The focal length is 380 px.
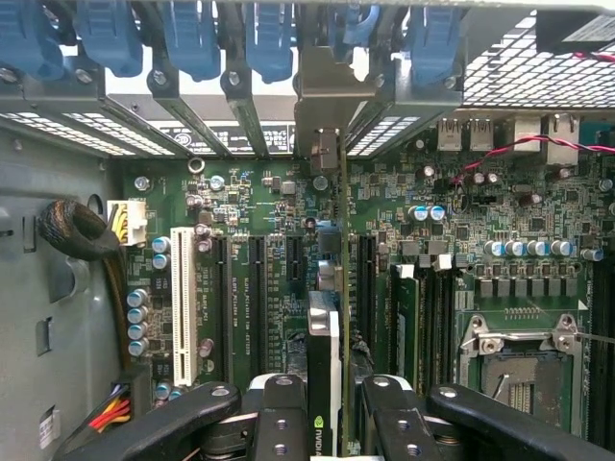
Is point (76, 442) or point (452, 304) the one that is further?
point (452, 304)

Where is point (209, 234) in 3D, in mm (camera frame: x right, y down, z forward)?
(-53, 0, 209)

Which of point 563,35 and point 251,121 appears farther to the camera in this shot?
point 251,121

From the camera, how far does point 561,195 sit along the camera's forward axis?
22.2cm

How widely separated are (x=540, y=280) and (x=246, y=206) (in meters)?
0.176

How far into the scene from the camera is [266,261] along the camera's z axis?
21.5cm

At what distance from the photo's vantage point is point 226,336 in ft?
0.707

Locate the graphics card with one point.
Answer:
[325,336]

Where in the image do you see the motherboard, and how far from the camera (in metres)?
[259,193], 0.214 metres

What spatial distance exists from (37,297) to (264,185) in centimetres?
11.8

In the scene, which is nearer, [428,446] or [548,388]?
[428,446]

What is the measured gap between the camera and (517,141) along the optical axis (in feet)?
0.568

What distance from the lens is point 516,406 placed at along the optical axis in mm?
225

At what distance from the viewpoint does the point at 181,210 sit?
212mm

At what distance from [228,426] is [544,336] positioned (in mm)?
205

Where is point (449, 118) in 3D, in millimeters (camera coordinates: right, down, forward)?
(74, -61, 196)

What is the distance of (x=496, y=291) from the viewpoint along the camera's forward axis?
8.64 inches

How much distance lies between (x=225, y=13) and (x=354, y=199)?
13.6 centimetres

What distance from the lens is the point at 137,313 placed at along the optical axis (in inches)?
8.13
